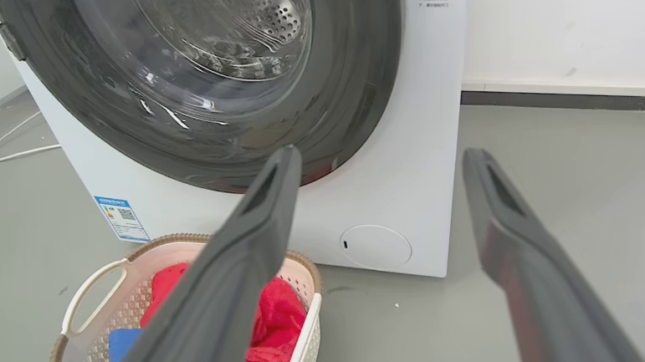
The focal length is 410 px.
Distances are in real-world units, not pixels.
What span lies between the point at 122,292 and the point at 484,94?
2.986 feet

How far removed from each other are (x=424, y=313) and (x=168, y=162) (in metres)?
0.445

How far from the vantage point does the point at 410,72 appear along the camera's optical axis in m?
0.436

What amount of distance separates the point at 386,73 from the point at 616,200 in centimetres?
66.4

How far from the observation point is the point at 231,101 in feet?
1.860

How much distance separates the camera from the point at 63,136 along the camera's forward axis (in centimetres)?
67.0

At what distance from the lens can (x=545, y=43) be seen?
0.915m

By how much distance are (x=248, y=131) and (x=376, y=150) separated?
161 millimetres

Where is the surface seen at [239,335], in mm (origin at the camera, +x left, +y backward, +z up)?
(15, -80, -28)

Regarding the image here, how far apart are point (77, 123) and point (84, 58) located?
138mm

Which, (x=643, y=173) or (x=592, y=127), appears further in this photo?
(x=592, y=127)

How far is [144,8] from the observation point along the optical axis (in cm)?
52.6

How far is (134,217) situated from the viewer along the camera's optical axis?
2.518 feet

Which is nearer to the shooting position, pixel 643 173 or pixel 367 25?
pixel 367 25

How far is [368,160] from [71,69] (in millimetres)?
389

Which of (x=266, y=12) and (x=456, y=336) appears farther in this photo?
(x=456, y=336)

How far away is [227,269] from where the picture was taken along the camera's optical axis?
8.1 centimetres

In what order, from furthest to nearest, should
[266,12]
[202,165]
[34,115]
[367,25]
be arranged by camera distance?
[34,115], [202,165], [266,12], [367,25]

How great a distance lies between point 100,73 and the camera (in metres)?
0.546

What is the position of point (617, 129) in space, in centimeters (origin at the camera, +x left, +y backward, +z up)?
(-72.6, -92.4, 12.4)

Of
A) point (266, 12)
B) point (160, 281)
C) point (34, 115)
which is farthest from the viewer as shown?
point (34, 115)

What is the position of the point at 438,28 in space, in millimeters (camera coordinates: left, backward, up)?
(-116, -393, 155)

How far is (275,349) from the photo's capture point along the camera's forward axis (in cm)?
55.2
